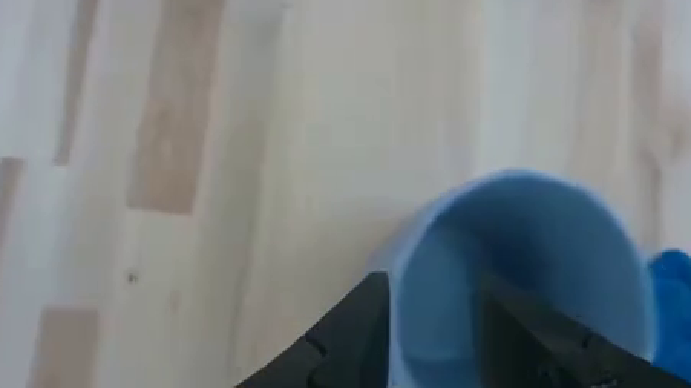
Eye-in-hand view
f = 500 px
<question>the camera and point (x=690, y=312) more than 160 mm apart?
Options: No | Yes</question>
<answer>Yes</answer>
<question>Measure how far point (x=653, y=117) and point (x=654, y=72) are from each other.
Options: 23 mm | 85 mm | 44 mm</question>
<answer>44 mm</answer>
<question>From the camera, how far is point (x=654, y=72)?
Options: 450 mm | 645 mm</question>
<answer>450 mm</answer>
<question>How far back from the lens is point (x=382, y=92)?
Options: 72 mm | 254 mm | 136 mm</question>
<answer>254 mm</answer>
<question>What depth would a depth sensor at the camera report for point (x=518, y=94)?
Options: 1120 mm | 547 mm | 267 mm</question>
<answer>267 mm</answer>
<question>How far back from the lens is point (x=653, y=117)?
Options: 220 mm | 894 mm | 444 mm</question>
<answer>444 mm</answer>
